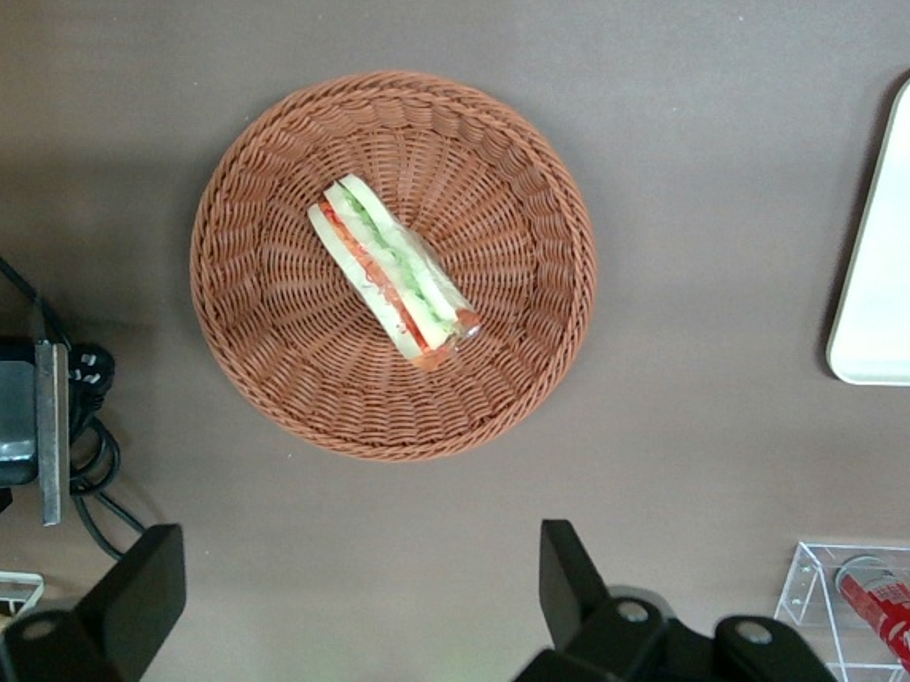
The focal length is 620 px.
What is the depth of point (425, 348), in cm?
41.0
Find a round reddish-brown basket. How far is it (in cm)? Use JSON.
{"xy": [255, 333], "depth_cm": 48.3}
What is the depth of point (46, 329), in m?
0.499
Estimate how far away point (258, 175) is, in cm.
43.6
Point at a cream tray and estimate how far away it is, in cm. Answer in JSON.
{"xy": [898, 237], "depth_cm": 50.2}
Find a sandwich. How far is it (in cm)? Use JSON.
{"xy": [393, 274], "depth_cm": 41.4}
